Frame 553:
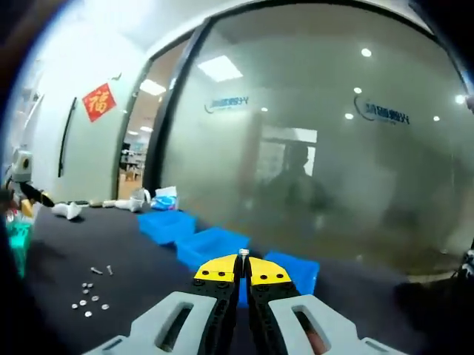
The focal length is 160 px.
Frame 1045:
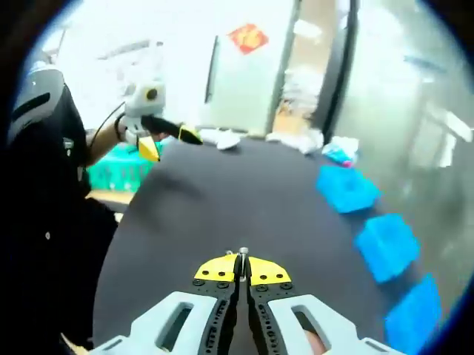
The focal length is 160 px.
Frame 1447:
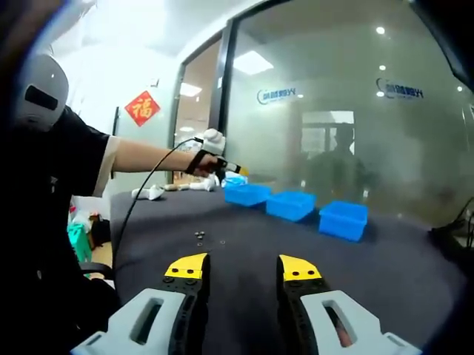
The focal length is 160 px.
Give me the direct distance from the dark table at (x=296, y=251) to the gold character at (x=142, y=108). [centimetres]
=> That's roughly 193.6 centimetres.
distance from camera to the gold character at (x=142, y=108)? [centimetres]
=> About 136.5 centimetres.
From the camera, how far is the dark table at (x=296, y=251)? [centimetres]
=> Looks like 25.4 centimetres.
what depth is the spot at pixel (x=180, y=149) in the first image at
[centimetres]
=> Estimated at 75.7 centimetres.
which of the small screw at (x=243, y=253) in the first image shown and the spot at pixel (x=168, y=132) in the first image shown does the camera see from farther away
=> That's the spot at pixel (x=168, y=132) in the first image shown.
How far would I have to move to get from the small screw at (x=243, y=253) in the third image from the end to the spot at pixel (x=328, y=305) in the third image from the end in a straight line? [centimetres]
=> roughly 26.6 centimetres
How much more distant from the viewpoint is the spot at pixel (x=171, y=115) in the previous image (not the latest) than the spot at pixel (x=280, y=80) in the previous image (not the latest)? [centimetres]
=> The gap is 23.6 centimetres.
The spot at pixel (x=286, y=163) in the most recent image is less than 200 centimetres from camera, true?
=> Yes.
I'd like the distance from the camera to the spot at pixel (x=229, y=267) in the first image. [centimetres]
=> Depth: 8.5 centimetres.
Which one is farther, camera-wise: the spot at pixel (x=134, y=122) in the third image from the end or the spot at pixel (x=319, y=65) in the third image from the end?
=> It would be the spot at pixel (x=134, y=122) in the third image from the end.
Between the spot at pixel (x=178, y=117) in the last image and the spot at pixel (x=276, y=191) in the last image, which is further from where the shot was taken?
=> That would be the spot at pixel (x=178, y=117) in the last image.
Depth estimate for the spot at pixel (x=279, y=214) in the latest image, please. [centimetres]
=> It's about 43.9 centimetres away.
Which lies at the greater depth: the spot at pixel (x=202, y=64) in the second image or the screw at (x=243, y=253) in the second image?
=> The spot at pixel (x=202, y=64) in the second image lies farther out.
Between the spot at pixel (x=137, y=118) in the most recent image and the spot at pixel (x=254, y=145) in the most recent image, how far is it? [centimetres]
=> It's about 144.6 centimetres.
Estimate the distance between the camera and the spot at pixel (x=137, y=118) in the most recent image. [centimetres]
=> Estimated at 135.4 centimetres.
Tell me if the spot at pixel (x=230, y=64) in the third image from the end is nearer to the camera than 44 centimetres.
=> No.
